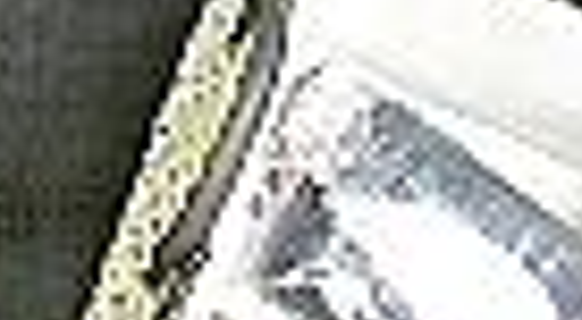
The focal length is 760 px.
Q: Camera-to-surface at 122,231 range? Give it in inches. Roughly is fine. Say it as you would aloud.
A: Eighteen inches
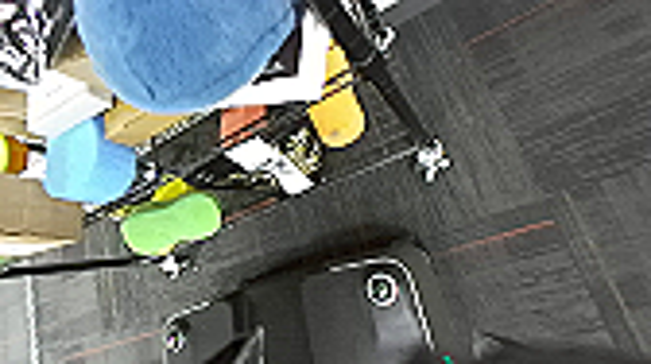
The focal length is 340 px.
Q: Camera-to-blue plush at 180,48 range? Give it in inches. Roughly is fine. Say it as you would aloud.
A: Nine inches
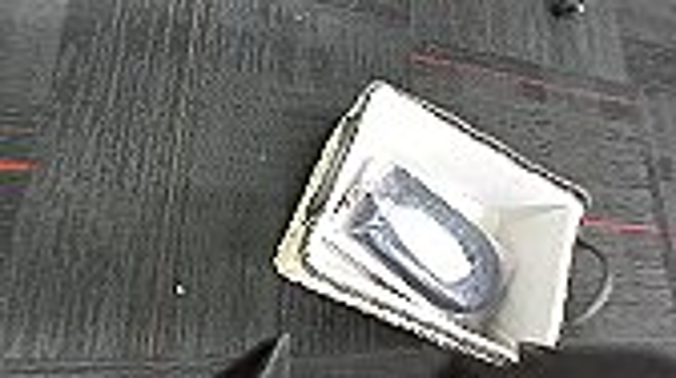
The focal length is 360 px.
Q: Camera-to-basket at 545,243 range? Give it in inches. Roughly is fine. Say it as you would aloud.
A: Twenty-two inches
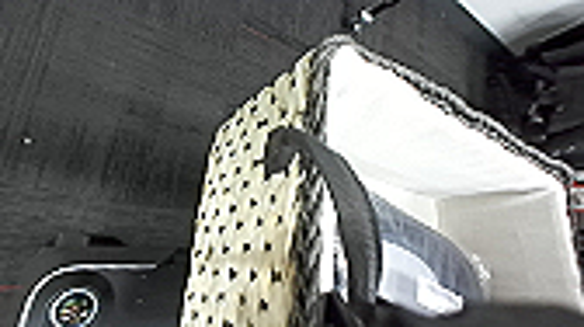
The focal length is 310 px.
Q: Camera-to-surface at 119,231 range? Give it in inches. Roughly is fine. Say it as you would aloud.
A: Twenty-eight inches
